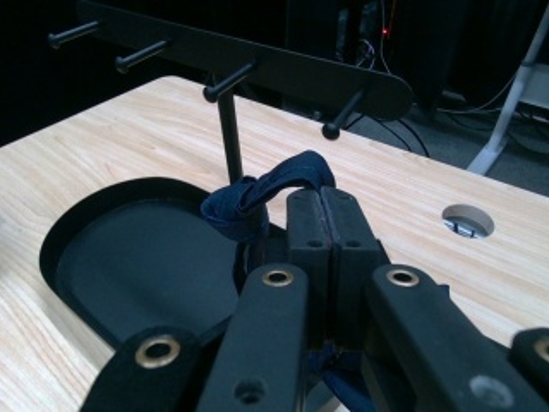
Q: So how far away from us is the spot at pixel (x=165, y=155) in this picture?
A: Around 18.9 in.
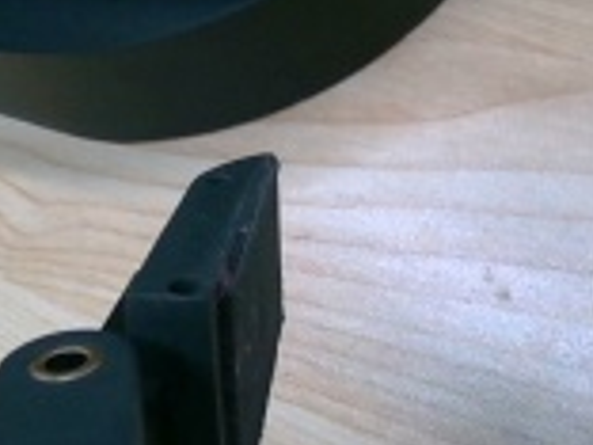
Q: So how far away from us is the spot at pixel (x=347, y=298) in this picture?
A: Around 5.9 in.
